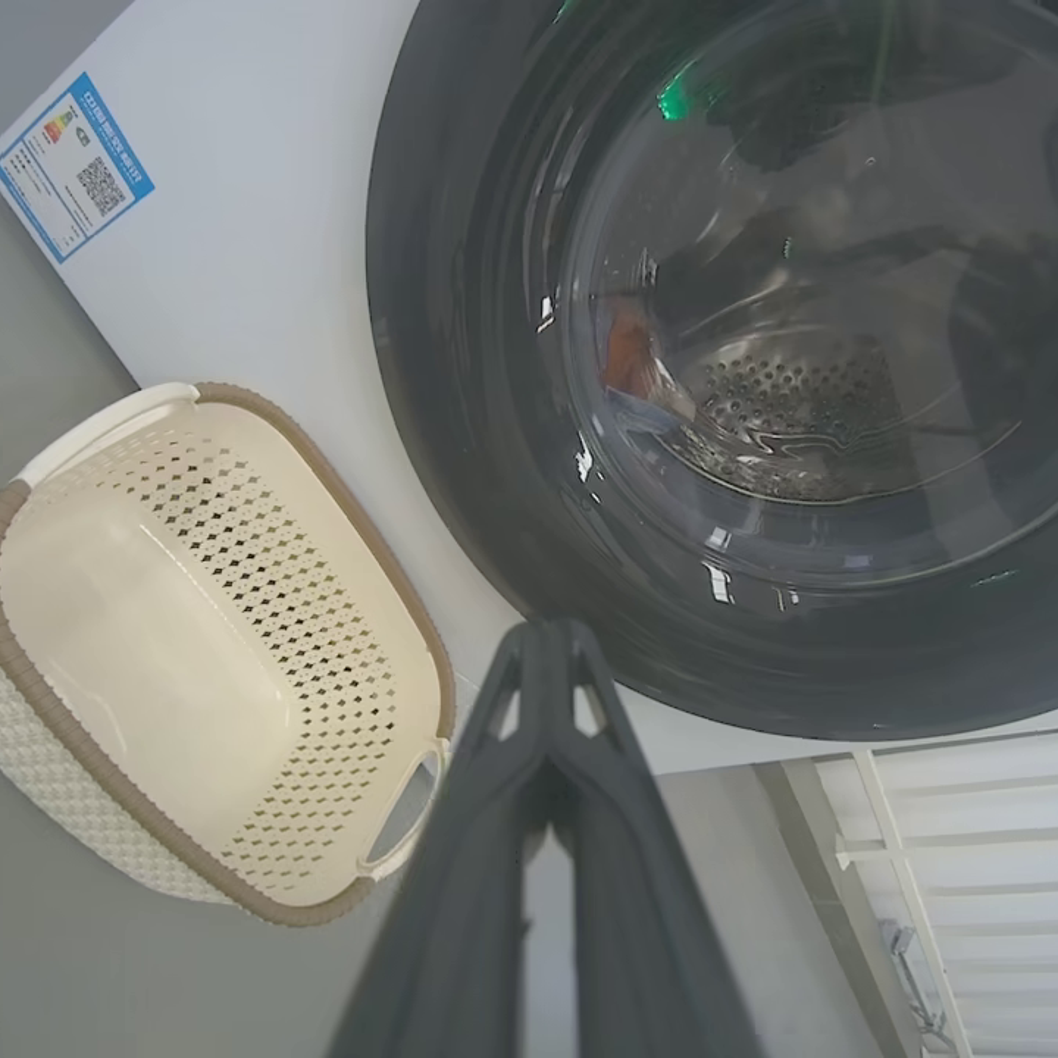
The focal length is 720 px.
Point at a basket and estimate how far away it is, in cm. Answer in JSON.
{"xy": [172, 634], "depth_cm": 46.3}
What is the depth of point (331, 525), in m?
0.48
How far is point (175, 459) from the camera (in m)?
0.46
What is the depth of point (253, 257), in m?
0.41
